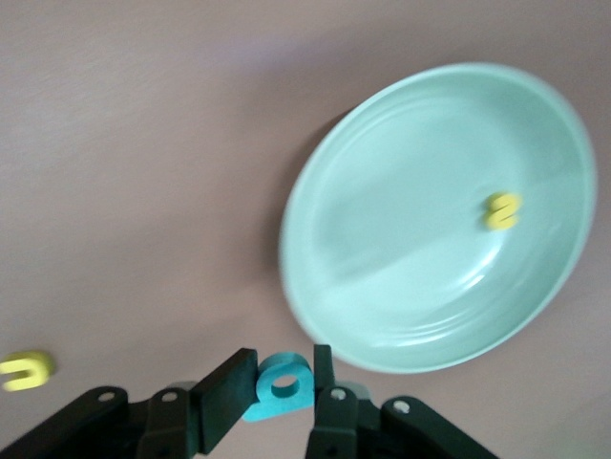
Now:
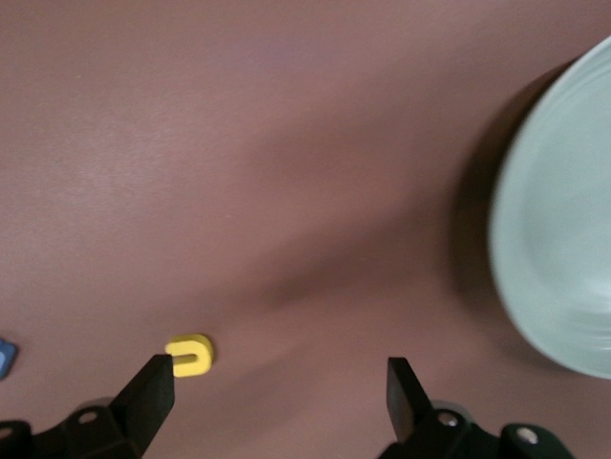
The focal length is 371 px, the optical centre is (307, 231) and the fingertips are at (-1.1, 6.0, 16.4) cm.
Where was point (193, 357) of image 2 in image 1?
[28, 372]
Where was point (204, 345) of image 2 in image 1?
[41, 361]
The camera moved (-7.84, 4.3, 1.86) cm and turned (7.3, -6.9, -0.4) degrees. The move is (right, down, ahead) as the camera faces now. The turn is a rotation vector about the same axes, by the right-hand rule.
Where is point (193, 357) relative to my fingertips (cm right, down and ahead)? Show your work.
Same point in image 1: (28, 372)
Lens distortion: small
With the camera's turn undone = (28, 372) rotated by (-7.3, 6.9, 0.4) degrees = (78, 413)
Parallax in x = 78 - 193 = -115 px
Pixels from centre = 78 - 307 = -229 px
Depth = (focal length × move right - pixels from centre × move ahead) / parallax = (371 × (-7.84) - (-229) × 1.86) / (-115) = (-2908.64 - (-425.94)) / (-115) = -2482.7 / (-115) = 21.6 cm
Right of the camera = (x - centre x) × depth / focal length = (193 - 307) × 21.6 / 371 = -6.6 cm
Down from the camera = (y - centre y) × depth / focal length = (357 - 231) × 21.6 / 371 = 7.3 cm
Offset = (right, down, depth) - fingertips = (-6.6, 7.3, 21.6) - (-1.1, 6.0, 16.4) = (-5.5, 1.3, 5.2) cm
Is that point where the fingertips would close? no
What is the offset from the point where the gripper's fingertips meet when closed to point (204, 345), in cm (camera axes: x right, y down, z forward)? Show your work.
Same point in image 1: (41, 361)
Lens distortion: small
With the camera's turn undone = (41, 361) rotated by (-7.3, 6.9, 0.4) degrees = (91, 403)
Parallax in x = 91 - 204 = -113 px
Pixels from centre = 91 - 307 = -216 px
Depth = (focal length × move right - pixels from centre × move ahead) / parallax = (371 × (-7.84) - (-216) × 1.86) / (-113) = (-2908.64 - (-401.76)) / (-113) = -2506.88 / (-113) = 22.2 cm
Right of the camera = (x - centre x) × depth / focal length = (204 - 307) × 22.2 / 371 = -6.2 cm
Down from the camera = (y - centre y) × depth / focal length = (345 - 231) × 22.2 / 371 = 6.8 cm
Offset = (right, down, depth) - fingertips = (-6.2, 6.8, 22.2) - (-1.1, 6.0, 16.4) = (-5.1, 0.8, 5.8) cm
Is that point where the fingertips would close? no
